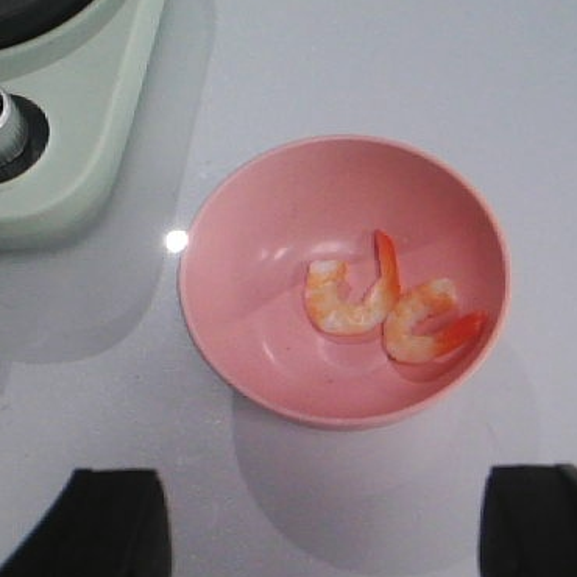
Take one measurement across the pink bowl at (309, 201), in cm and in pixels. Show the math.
Actual size ≈ 13.4 cm
Edges: (180, 281), (509, 281)
Size in the image = 509 - 180 = 329 px
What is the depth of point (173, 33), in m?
0.451
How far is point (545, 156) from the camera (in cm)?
40.6
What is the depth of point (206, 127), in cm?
42.1
